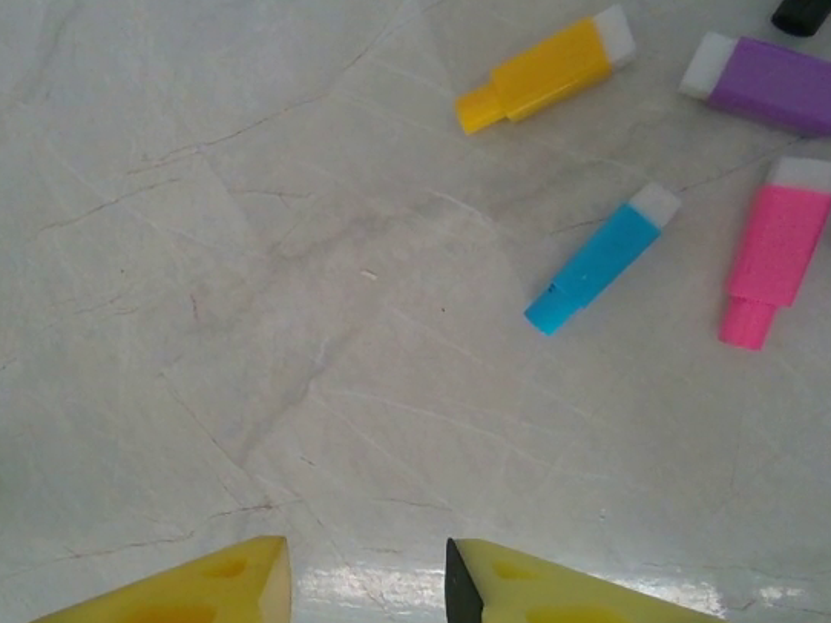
> If this photo were flipped upside down, would the light blue cap located at column 597, row 263 appear below the purple cap located at column 778, row 86?
no
> If the picture were flipped upside down, would the pink cap located at column 770, row 263 be above the purple cap located at column 778, row 86?
yes
> Splitting the image with a vertical line between the light blue cap located at column 597, row 263 and the pink cap located at column 770, row 263, is the light blue cap located at column 597, row 263 in the right or left part?
left
> Someone told to hand over the left one of the purple cap located at column 778, row 86 and the yellow-orange cap located at column 543, row 71, as seen in this photo, gives the purple cap located at column 778, row 86. Was that wrong?
yes
> Would the claim 'the pink cap located at column 770, row 263 sits to the left of the light blue cap located at column 597, row 263 from the camera's view' be a mistake?
yes
> If someone pokes the left side of the purple cap located at column 778, row 86 from the camera's perspective, does it slide closer or farther with respect to the yellow-orange cap located at column 543, row 71?
farther
